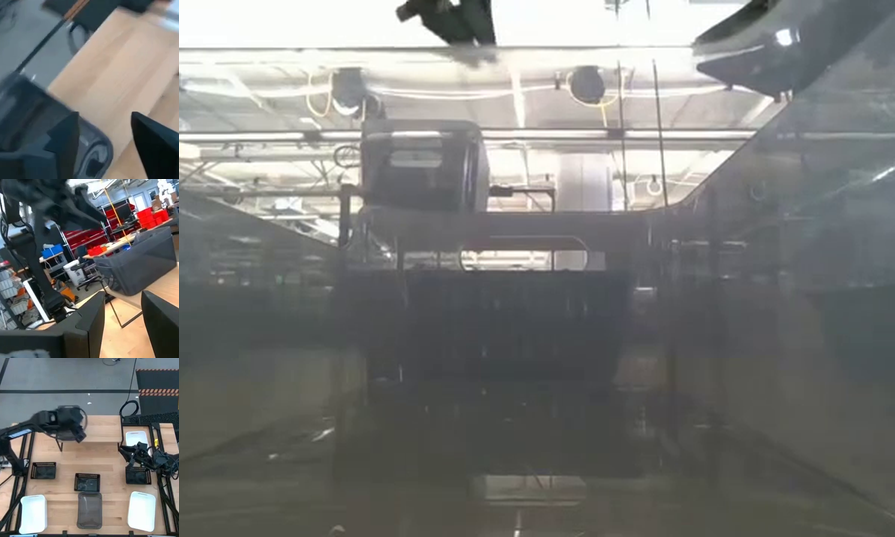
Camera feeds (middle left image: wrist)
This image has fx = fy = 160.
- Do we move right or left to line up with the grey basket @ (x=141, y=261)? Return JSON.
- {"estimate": "right"}
